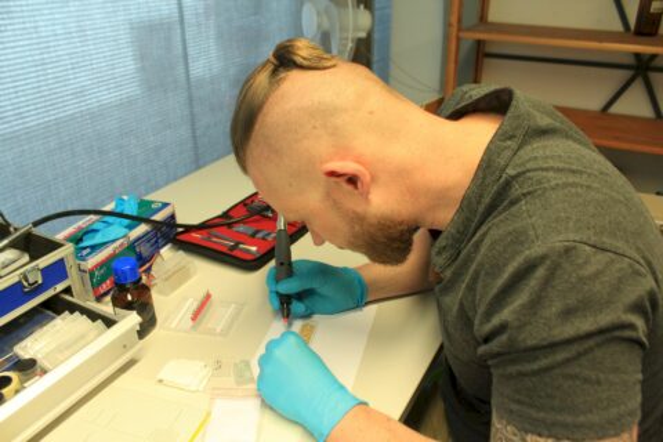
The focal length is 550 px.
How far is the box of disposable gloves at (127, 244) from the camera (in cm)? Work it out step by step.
Edges: (77, 268), (174, 210)
Actual size ≈ 20.6 cm
Apparent size = sqrt((174 - 77)^2 + (268 - 210)^2) = 113 px
Distance from the camera = focal length * actual size / apparent size = 550 * 20.6 / 113 = 100.3 cm
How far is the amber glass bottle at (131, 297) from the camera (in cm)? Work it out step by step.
Edges: (114, 260), (149, 333)
Actual size ≈ 13.1 cm
Apparent size = sqrt((149 - 114)^2 + (333 - 260)^2) = 81 px
Distance from the camera = focal length * actual size / apparent size = 550 * 13.1 / 81 = 89.0 cm
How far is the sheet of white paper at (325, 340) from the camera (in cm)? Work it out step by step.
Edges: (256, 349), (364, 349)
Actual size ≈ 17.5 cm
Apparent size = 364 - 256 = 108 px
Distance from the camera = focal length * actual size / apparent size = 550 * 17.5 / 108 = 89.1 cm
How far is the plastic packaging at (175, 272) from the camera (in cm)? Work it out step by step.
Edges: (170, 250), (169, 294)
Actual size ≈ 8.3 cm
Apparent size = sqrt((170 - 169)^2 + (294 - 250)^2) = 44 px
Distance from the camera = focal length * actual size / apparent size = 550 * 8.3 / 44 = 103.8 cm
